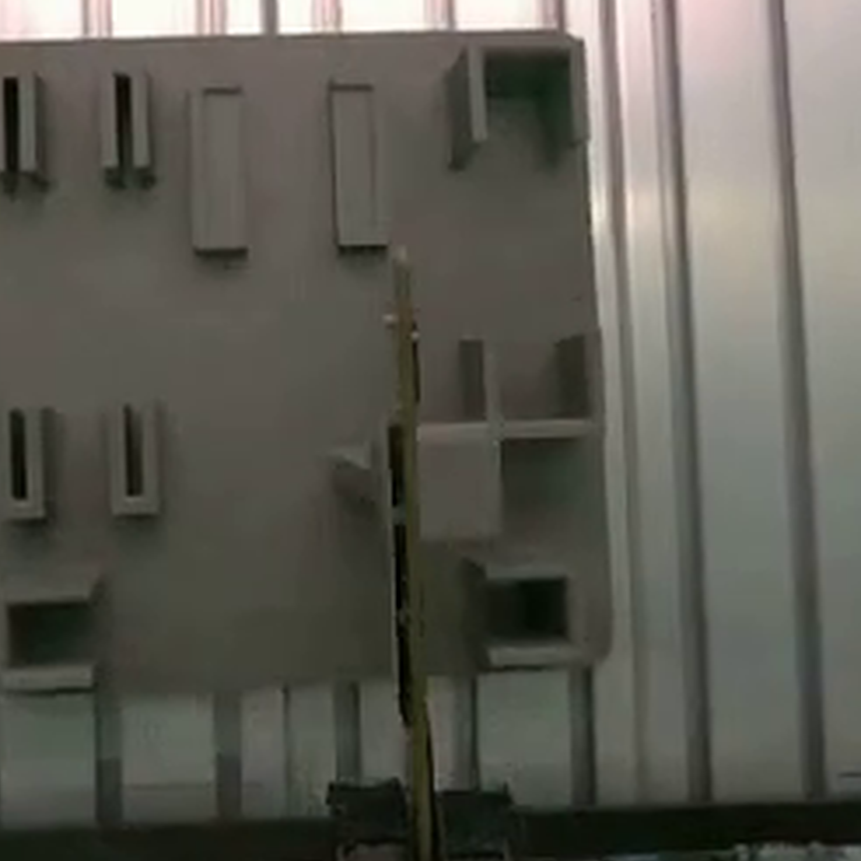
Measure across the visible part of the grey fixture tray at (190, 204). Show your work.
Actual size ≈ 21.3 cm
Edges: (280, 41), (293, 681)
Apparent size = √((293 - 280)² + (681 - 41)²) = 640 px
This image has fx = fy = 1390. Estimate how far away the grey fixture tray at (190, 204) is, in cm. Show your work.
Depth = focal length × actual size / apparent size = 1390 × 21.3 / 640 = 46.3 cm
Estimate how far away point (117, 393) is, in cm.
45.8
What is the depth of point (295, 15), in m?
0.479
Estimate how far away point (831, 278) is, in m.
0.483
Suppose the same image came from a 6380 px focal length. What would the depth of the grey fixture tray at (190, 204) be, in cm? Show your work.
Depth = focal length × actual size / apparent size = 6380 × 21.3 / 640 = 212.3 cm
